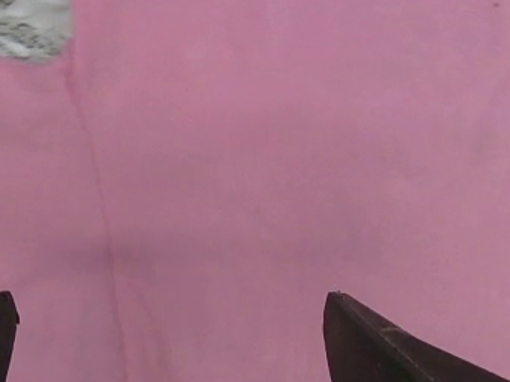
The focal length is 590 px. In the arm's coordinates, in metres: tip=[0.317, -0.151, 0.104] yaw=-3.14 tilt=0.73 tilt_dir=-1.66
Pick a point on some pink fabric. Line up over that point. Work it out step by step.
Pink fabric: at (379, 83)
Where the gripper would land: (159, 248)
Error right in the image ≈ 0.086 m
Error up in the image ≈ 0.065 m
Image right, in the arm's axes = (cos(yaw), sin(yaw)) = (cos(-3.14), sin(-3.14)) = (-1.000, -0.002)
Image up, in the arm's axes = (-sin(yaw), cos(yaw)) = (0.002, -1.000)
Move = error right × image right + error up × image up = 0.086 × (-1.000, -0.002) + 0.065 × (0.002, -1.000) = (-0.086, -0.065) m
Goal = tip + move = (0.317, -0.151) + (-0.086, -0.065) = (0.231, -0.216) m
Distance to move = √((-0.086)² + (-0.065)²) = 0.108 m
Lined up to begin with (within 0.02 m)? 0.108 ≥ 0.02, so no
